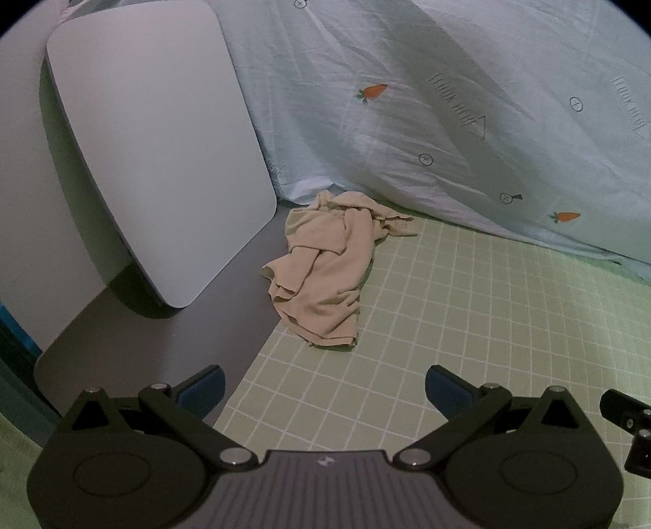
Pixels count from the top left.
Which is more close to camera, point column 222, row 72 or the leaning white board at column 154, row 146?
The leaning white board at column 154, row 146, it seems.
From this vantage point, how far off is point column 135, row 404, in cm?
The camera is 8.2 centimetres from point column 135, row 404.
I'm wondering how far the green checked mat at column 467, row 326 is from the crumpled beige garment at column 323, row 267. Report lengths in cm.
Close to 25.2 centimetres.
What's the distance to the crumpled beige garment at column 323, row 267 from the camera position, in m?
Its depth is about 0.508 metres.
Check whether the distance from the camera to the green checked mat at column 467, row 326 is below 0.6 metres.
yep
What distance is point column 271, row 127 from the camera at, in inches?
The camera is 23.6 inches from point column 271, row 127.
